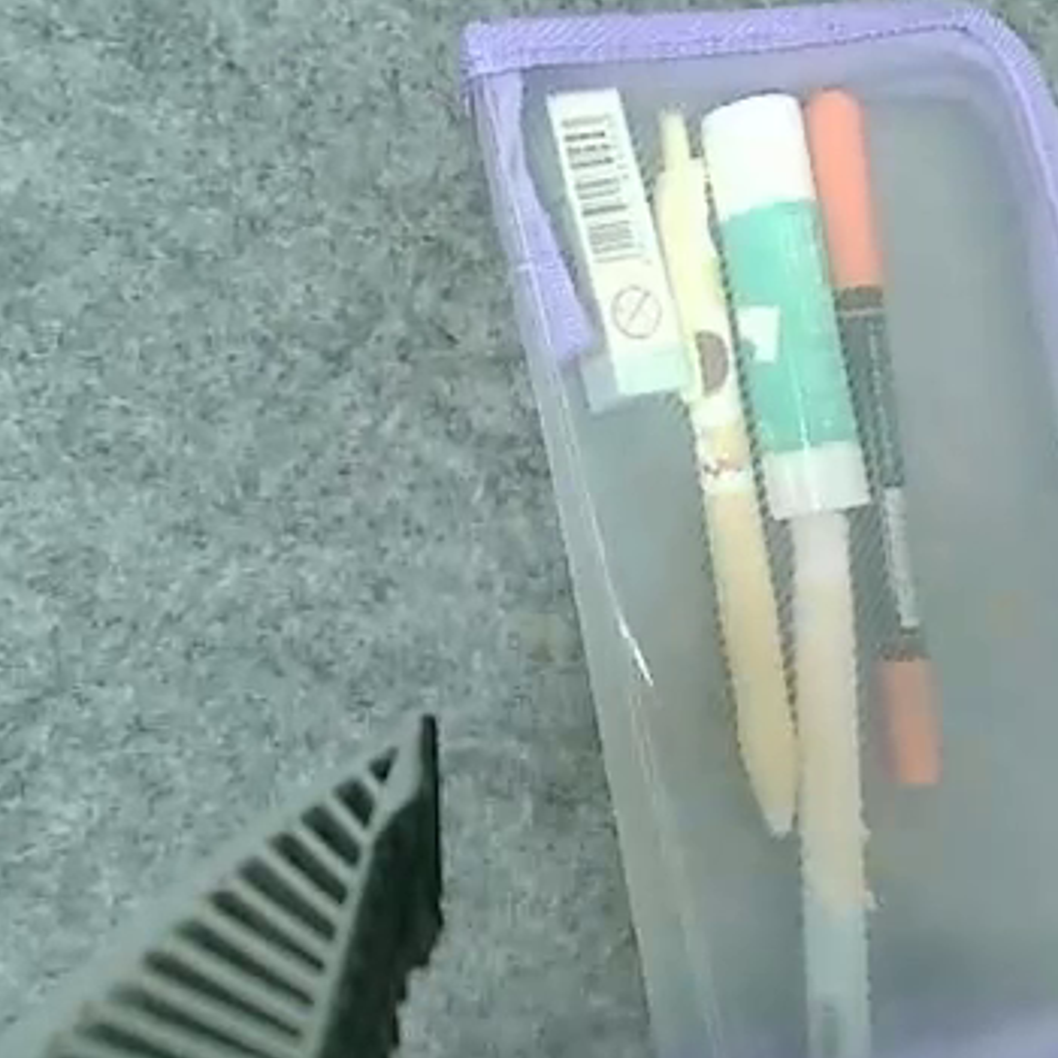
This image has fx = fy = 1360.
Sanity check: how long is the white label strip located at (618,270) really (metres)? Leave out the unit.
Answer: 0.061
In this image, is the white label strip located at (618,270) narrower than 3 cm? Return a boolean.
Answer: true
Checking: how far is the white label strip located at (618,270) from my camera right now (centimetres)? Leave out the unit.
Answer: 26.9
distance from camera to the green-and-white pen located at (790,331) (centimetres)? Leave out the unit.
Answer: 27.4
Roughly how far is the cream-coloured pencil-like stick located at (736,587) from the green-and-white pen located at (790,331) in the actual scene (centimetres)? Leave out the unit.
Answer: 5.3
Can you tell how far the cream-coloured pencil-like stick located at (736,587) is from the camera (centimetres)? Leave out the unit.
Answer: 27.2
